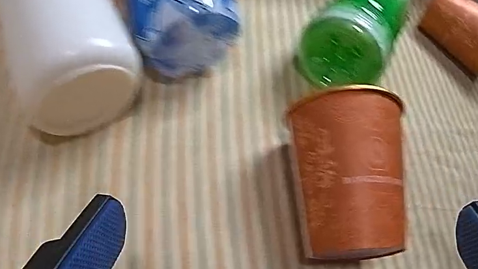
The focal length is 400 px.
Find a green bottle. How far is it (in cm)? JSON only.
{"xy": [344, 48], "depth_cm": 27.4}
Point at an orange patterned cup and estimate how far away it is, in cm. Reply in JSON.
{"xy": [344, 130], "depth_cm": 20.4}
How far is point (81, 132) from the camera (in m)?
0.21
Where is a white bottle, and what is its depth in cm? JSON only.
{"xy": [73, 60], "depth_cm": 16.9}
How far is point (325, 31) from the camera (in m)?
0.27
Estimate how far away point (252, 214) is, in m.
0.22
